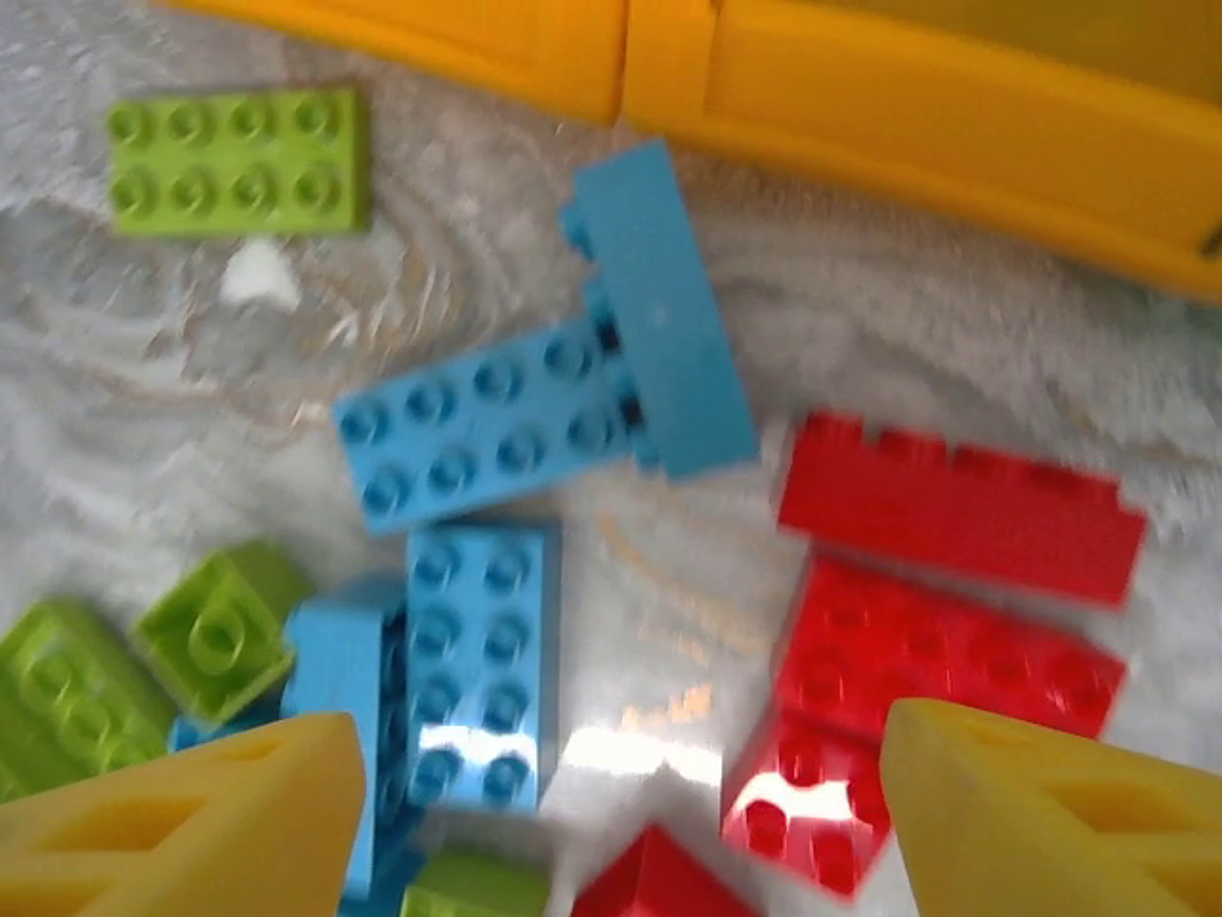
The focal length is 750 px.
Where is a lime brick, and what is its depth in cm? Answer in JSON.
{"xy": [270, 163], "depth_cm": 17.5}
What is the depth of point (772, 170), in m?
0.166
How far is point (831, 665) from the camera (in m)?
0.155
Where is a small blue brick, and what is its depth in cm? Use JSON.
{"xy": [464, 434], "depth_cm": 16.2}
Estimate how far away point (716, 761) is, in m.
0.180
